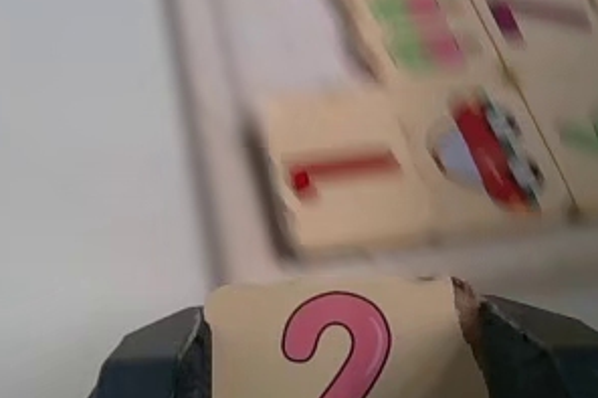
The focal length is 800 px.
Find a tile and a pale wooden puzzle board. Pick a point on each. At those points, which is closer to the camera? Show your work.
Tile: pixel (342, 178), depth ≈ 14.8 cm
Pale wooden puzzle board: pixel (265, 41), depth ≈ 17.3 cm
Compare the depths: 14.8 < 17.3
Closer to the camera: tile
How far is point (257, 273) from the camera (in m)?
0.139
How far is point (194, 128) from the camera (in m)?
0.159
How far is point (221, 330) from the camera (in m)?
0.098
